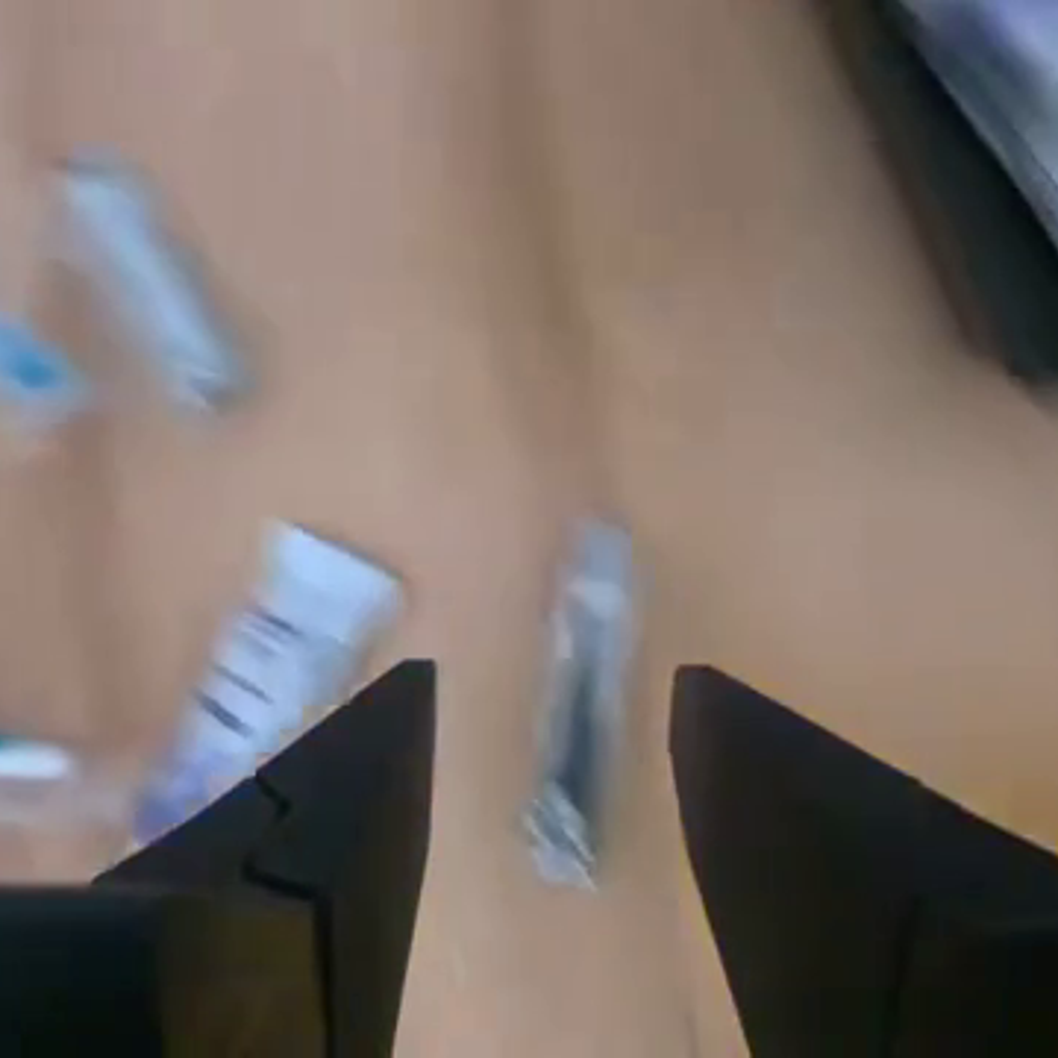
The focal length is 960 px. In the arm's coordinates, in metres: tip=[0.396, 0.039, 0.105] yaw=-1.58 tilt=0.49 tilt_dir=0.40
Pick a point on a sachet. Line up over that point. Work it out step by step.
Sachet: at (574, 700)
Spot straight below the gripper: (633, 657)
Error right in the image ≈ -0.013 m
Error up in the image ≈ -0.010 m
Image right, in the arm's axes = (cos(yaw), sin(yaw)) = (cos(-1.58), sin(-1.58)) = (-0.009, -1.000)
Image up, in the arm's axes = (-sin(yaw), cos(yaw)) = (1.000, -0.009)
Move = error right × image right + error up × image up = -0.013 × (-0.009, -1.000) + (-0.010) × (1.000, -0.009) = (-0.010, 0.013) m
Goal = tip + move = (0.396, 0.039) + (-0.010, 0.013) = (0.386, 0.052) m
Distance to move = √((-0.010)² + 0.013²) = 0.016 m
Lined up before moving (within 0.02 m)? 0.016 < 0.02, so yes
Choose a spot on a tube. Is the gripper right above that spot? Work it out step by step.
Tube: at (257, 683)
Spot straight below the gripper: (633, 657)
Error right in the image ≈ -0.085 m
Error up in the image ≈ -0.006 m
Image right, in the arm's axes = (cos(yaw), sin(yaw)) = (cos(-1.58), sin(-1.58)) = (-0.009, -1.000)
Image up, in the arm's axes = (-sin(yaw), cos(yaw)) = (1.000, -0.009)
Move = error right × image right + error up × image up = -0.085 × (-0.009, -1.000) + (-0.006) × (1.000, -0.009) = (-0.005, 0.085) m
Goal = tip + move = (0.396, 0.039) + (-0.005, 0.085) = (0.391, 0.124) m
Distance to move = √((-0.005)² + 0.085²) = 0.085 m
Lined up (within 0.02 m)? 0.085 ≥ 0.02, so no
